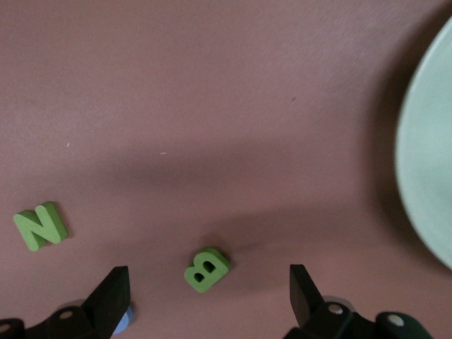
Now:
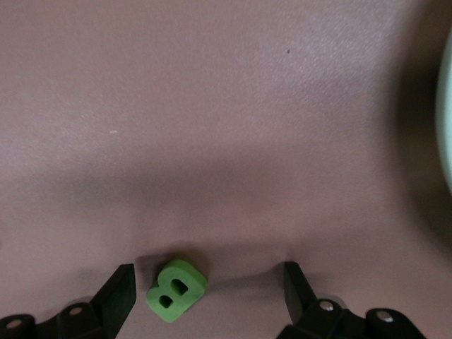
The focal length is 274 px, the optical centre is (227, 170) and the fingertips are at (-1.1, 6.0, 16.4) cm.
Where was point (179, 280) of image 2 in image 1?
[209, 262]
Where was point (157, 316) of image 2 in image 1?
[192, 288]
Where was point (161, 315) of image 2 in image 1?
[195, 287]
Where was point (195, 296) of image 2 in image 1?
[221, 273]
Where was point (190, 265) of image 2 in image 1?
[217, 252]
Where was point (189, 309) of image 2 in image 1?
[217, 283]
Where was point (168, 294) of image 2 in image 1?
[201, 272]
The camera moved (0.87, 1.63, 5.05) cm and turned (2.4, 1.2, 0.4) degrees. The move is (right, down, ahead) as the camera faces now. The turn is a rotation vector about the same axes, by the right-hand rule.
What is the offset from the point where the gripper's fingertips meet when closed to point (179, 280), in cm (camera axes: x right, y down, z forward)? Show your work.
Match in image 1: (209, 262)
Lens distortion: small
With the camera's turn undone = (209, 262) rotated by (-2.4, -1.2, -0.4) degrees = (204, 275)
Parallax in x = 204 - 179 = 25 px
Pixels from centre = 204 - 227 = -23 px
Depth = (focal length × move right - pixels from centre × move ahead) / parallax = (274 × 0.87 - (-23) × 5.05) / 25 = (238.38 - (-116.15)) / 25 = 354.53 / 25 = 14.2 cm
Right of the camera = (x - centre x) × depth / focal length = (179 - 227) × 14.2 / 274 = -2.5 cm
Down from the camera = (y - centre y) × depth / focal length = (280 - 170) × 14.2 / 274 = 5.7 cm
Offset = (right, down, depth) - fingertips = (-2.5, 5.7, 14.2) - (-1.1, 6.0, 16.4) = (-1.4, -0.3, -2.2) cm
If I closed now, would that point be between the fingertips? yes
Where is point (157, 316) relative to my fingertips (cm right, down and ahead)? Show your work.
Match in image 1: (192, 288)
Lens distortion: small
With the camera's turn undone = (192, 288) rotated by (-2.4, -1.2, -0.4) degrees = (186, 303)
Parallax in x = 186 - 157 = 29 px
Pixels from centre = 186 - 227 = -41 px
Depth = (focal length × move right - pixels from centre × move ahead) / parallax = (274 × 0.87 - (-41) × 5.05) / 29 = (238.38 - (-207.05)) / 29 = 445.43 / 29 = 15.4 cm
Right of the camera = (x - centre x) × depth / focal length = (157 - 227) × 15.4 / 274 = -3.9 cm
Down from the camera = (y - centre y) × depth / focal length = (316 - 170) × 15.4 / 274 = 8.2 cm
Offset = (right, down, depth) - fingertips = (-3.9, 8.2, 15.4) - (-1.1, 6.0, 16.4) = (-2.8, 2.2, -1.0) cm
If I closed now, would that point be between the fingertips? no
